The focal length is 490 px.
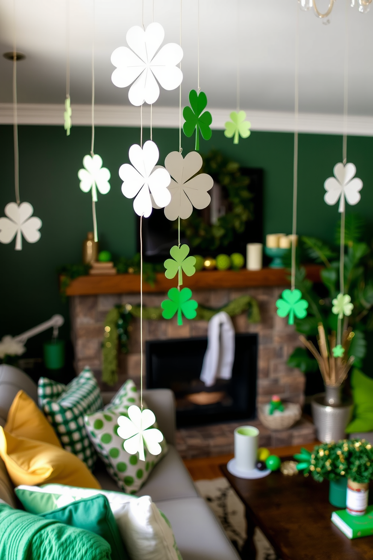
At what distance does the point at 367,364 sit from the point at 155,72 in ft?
13.4

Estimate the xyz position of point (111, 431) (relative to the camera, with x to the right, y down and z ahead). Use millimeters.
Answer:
(-322, 653, 2107)

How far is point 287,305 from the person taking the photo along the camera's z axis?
1.54 meters

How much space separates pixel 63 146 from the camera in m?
3.49

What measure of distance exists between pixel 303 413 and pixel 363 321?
921 millimetres

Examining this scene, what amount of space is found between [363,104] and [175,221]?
1586 mm

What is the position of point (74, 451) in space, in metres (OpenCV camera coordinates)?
(-0.47, 0.73, 2.07)

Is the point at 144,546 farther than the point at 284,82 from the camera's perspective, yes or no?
No

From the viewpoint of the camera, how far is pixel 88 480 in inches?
70.3

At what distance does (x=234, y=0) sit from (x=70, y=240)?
2.16 metres

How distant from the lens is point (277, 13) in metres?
1.94

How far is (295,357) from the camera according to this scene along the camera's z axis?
3576 mm

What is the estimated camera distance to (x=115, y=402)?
94.7 inches

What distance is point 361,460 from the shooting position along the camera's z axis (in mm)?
1880

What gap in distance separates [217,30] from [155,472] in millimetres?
2004

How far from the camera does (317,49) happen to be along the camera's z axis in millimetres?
2350

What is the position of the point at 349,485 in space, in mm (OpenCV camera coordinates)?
(640, 804, 1913)

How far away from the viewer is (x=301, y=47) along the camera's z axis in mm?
2303

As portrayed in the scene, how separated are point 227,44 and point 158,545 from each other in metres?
2.06

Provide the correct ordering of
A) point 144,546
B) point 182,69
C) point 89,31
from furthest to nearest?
1. point 182,69
2. point 89,31
3. point 144,546

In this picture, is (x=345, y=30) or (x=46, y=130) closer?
(x=345, y=30)

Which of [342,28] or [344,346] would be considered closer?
[342,28]

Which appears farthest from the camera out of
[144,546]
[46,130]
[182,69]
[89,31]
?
[46,130]
